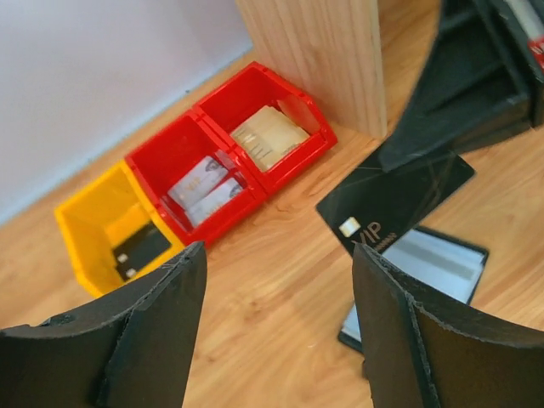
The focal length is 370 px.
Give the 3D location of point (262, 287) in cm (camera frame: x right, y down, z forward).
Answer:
(-1.1, 10.1, 44.3)

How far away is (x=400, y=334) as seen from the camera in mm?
88

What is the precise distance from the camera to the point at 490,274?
37.0cm

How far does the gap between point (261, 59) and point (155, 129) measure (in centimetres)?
26.5

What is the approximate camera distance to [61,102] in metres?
0.619

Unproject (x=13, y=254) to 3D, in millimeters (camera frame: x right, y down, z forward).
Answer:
(-431, 84, 617)

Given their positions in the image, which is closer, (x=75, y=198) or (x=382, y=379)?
(x=382, y=379)

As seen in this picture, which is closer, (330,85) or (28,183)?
(330,85)

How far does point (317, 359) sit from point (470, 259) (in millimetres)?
191

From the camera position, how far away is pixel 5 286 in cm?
58.2

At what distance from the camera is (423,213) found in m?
0.205

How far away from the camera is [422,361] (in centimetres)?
7.4

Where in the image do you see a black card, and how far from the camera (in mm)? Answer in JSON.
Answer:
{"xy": [140, 249], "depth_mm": 526}

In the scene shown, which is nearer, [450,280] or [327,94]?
[450,280]

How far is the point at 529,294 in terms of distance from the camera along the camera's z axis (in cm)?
34.9

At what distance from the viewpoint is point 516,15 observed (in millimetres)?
167

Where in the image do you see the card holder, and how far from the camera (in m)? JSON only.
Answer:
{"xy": [435, 265], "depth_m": 0.382}

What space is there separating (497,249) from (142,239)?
0.455 metres

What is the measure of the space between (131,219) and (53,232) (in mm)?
156
